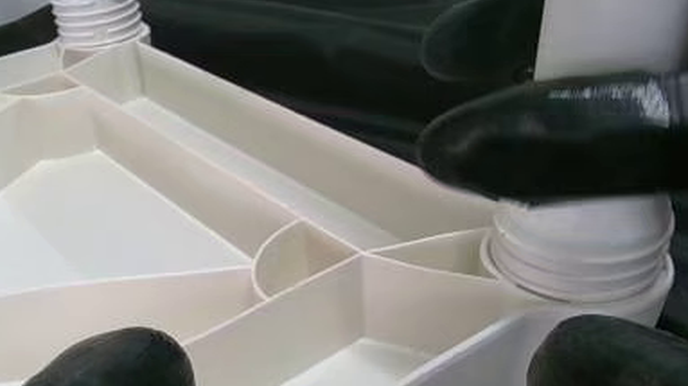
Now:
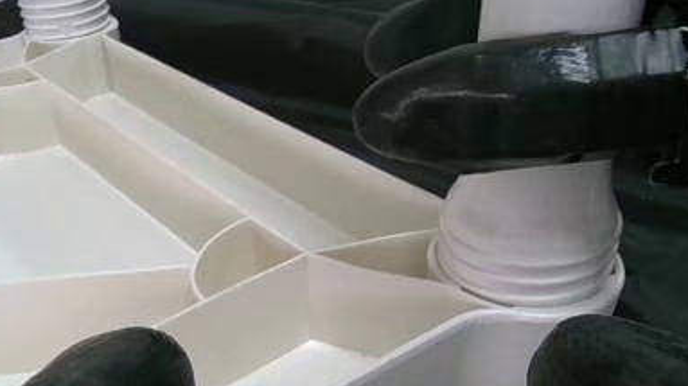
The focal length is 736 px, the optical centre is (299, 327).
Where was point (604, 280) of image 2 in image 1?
[656, 278]
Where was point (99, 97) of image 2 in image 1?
[133, 102]
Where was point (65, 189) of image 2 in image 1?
[108, 193]
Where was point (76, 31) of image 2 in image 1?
[109, 38]
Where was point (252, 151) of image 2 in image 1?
[291, 153]
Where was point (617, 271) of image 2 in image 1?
[667, 270]
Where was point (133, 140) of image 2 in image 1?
[177, 144]
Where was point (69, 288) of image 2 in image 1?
[131, 290]
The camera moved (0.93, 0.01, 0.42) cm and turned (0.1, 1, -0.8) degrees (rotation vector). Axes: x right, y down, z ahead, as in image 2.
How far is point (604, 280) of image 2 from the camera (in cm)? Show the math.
Match in image 1: (656, 278)
Lens distortion: small
With the camera's turn undone = (656, 278) rotated by (-0.1, -1, 0.8) degrees = (641, 285)
Parallax in x = 641 - 604 = 37 px
Pixels from centre = 641 - 299 = 342 px
Depth = (focal length · move right - pixels from centre · move ahead) / parallax = (736 · 0.93 - 342 · 0.42) / 37 = (684.48 - 143.64) / 37 = 540.84 / 37 = 14.6 cm
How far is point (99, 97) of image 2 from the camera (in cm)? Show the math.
Match in image 1: (133, 102)
Lens distortion: small
With the camera's turn undone = (133, 102) rotated by (-0.1, -1, 0.8) degrees = (123, 100)
Parallax in x = 123 - 99 = 24 px
Pixels from centre = 123 - 299 = -176 px
Depth = (focal length · move right - pixels from centre · move ahead) / parallax = (736 · 0.93 - (-176) · 0.42) / 24 = (684.48 - (-73.92)) / 24 = 758.4 / 24 = 31.6 cm
